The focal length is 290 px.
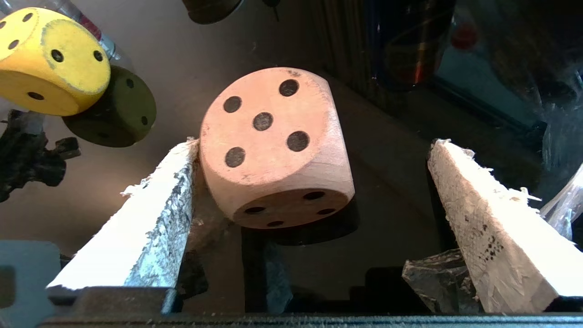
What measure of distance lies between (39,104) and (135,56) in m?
0.073

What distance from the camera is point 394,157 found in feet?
0.432

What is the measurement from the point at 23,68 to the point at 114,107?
4.9 centimetres

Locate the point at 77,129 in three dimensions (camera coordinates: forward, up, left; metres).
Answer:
(0.212, 0.028, 0.156)

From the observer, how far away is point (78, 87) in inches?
7.27

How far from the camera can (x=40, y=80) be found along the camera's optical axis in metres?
0.173

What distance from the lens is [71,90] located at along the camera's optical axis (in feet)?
0.600

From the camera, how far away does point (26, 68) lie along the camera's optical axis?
16.8 cm

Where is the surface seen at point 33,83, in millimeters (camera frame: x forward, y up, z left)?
(176, 51, 155)

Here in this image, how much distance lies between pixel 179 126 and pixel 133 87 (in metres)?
0.064

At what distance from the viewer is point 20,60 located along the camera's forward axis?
0.547 ft

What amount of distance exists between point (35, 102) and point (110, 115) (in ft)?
0.145

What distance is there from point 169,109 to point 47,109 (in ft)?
0.277

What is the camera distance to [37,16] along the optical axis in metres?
0.175

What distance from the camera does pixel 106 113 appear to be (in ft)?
0.666

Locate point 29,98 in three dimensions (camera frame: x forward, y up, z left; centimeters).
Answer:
(18.9, 4.5, 16.9)

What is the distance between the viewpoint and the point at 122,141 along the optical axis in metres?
0.200

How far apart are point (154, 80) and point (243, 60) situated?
2.84 inches
